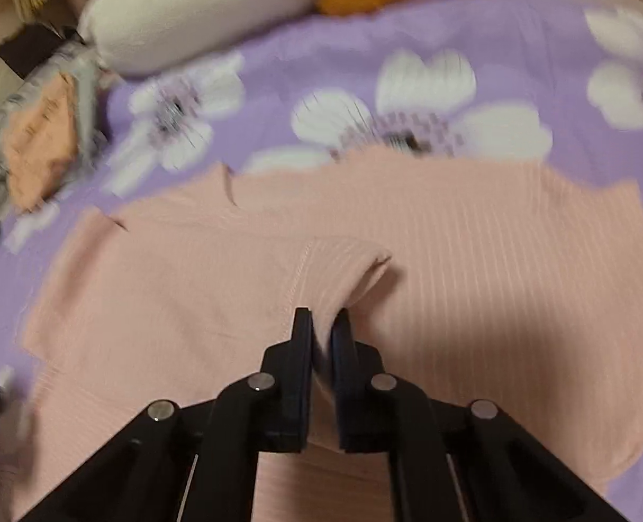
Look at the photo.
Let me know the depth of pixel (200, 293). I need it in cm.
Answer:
around 19.3 cm
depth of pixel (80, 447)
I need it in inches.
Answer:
around 5.8 in
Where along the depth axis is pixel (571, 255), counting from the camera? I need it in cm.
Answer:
around 13.0 cm
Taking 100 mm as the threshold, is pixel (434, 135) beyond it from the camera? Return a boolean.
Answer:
true
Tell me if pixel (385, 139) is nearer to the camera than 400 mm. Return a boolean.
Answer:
true
